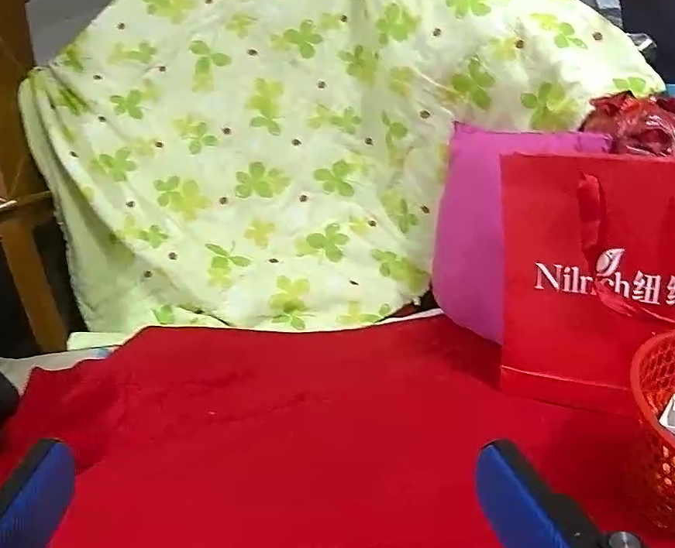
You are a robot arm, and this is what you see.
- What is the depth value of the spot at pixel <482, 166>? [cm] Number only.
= 78.4
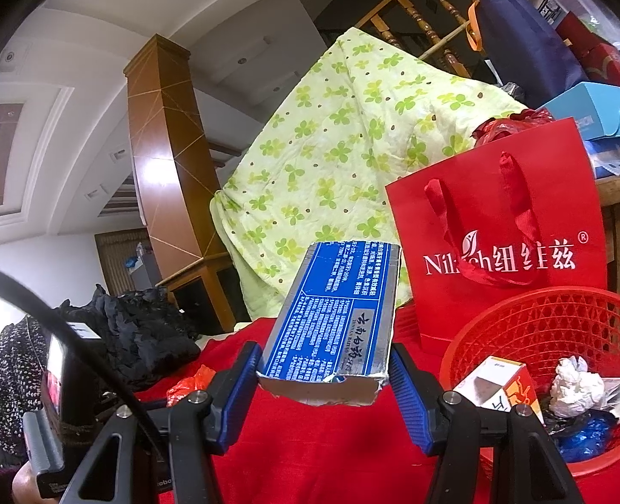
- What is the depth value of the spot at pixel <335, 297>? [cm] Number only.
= 12.8
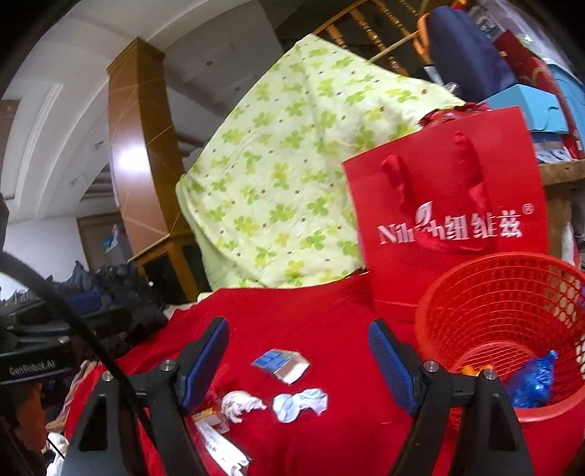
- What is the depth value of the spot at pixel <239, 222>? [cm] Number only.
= 113.3
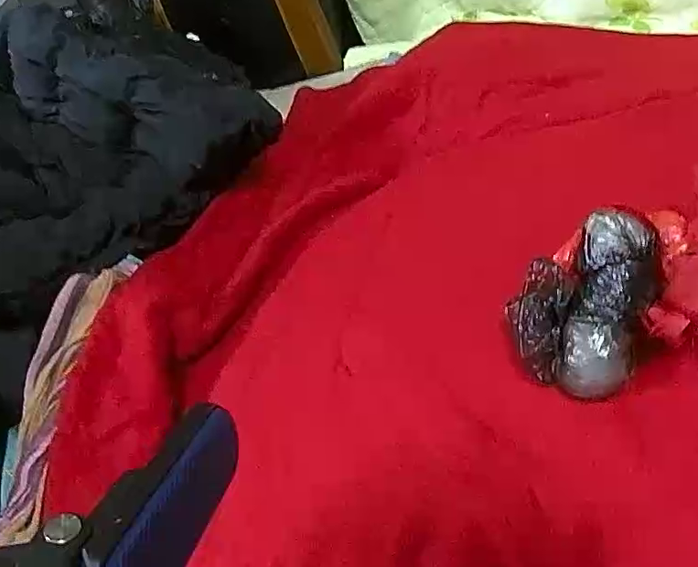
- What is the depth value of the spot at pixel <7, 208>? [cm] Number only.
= 55.4
